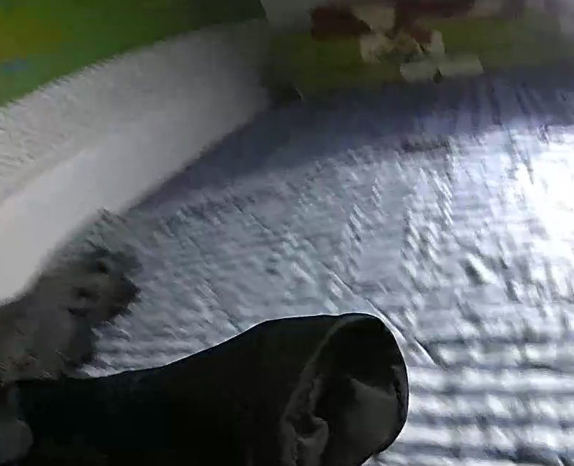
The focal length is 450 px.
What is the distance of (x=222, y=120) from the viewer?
1.363m

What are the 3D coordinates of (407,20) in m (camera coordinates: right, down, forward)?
(0.330, -0.627, 1.150)

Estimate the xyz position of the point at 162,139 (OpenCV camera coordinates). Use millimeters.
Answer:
(-321, -256, 1130)

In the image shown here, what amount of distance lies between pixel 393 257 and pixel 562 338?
0.180m

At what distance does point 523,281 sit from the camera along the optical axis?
30.8cm

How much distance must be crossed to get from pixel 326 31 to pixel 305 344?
134.3cm

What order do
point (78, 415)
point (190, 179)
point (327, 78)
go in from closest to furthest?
point (78, 415) < point (190, 179) < point (327, 78)

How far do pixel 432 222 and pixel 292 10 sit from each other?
59.75 inches

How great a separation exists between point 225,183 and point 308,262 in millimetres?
424

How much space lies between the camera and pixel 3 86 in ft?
2.370

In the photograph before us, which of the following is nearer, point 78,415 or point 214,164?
point 78,415

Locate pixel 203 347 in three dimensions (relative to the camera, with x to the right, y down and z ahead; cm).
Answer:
(-7.4, 9.9, 38.1)

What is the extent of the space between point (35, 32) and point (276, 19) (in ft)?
3.635

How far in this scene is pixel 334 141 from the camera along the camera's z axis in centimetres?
84.6

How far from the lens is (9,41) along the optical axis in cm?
72.4

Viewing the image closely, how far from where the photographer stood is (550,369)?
0.752ft

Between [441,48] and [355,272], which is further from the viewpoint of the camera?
[441,48]

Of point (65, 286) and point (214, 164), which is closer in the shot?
point (65, 286)

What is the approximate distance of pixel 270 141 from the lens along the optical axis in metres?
1.047

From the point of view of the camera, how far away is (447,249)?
381mm

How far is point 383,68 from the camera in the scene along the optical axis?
1242mm

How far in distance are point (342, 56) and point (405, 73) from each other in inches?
7.68

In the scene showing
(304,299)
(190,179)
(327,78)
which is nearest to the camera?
(304,299)
